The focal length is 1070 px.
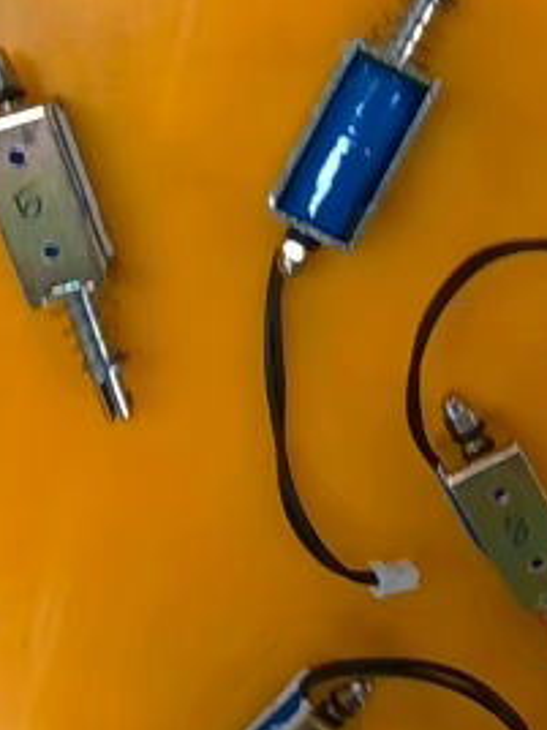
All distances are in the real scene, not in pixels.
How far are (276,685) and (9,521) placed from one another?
0.06 metres

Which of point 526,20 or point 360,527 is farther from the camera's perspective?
point 360,527

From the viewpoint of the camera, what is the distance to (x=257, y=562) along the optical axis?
0.658 ft

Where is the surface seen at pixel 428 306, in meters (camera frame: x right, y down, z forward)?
(0.027, -0.010, 0.186)

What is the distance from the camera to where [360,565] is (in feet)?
0.66

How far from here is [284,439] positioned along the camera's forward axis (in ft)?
0.63

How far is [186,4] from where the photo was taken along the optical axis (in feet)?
0.56

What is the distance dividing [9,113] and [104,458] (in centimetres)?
6.4

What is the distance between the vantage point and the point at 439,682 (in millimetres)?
205

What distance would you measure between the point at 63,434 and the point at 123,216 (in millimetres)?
41

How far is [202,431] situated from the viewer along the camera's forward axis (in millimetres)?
193

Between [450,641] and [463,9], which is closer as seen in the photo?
[463,9]

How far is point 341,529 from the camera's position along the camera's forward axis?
0.651 ft

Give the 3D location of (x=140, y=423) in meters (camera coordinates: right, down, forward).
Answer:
(-0.024, 0.010, 0.193)

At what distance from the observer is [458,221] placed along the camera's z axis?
0.18 meters

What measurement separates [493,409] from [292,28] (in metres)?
0.07

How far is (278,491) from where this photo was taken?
0.20 meters

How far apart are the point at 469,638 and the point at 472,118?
0.321ft

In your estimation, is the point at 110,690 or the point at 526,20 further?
the point at 110,690

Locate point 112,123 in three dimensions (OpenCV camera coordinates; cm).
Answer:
(-2.6, -4.0, 17.7)

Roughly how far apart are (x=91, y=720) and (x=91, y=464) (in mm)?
54
